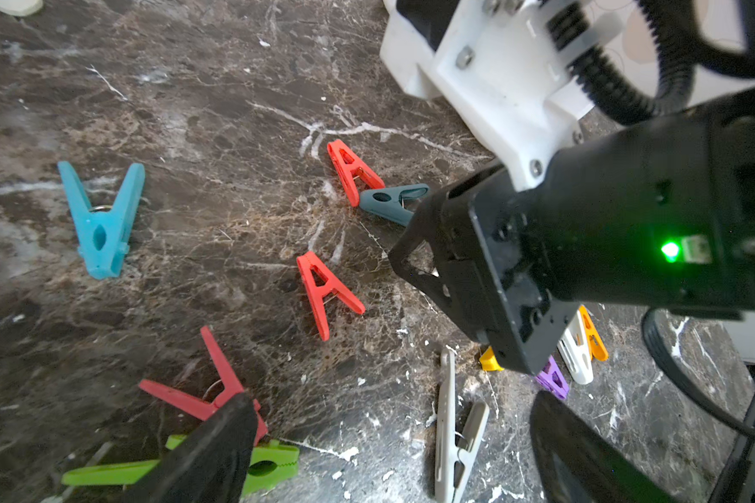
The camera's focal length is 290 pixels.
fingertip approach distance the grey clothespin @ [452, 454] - 4 cm
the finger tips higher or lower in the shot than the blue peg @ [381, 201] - Lower
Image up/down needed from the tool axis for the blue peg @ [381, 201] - Up
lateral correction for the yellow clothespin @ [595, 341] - 19 cm right
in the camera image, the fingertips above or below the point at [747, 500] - Above
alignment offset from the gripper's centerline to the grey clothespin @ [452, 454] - 4 cm right, then 9 cm down
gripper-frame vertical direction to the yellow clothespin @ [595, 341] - Down
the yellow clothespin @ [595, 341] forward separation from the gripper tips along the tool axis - 14 cm
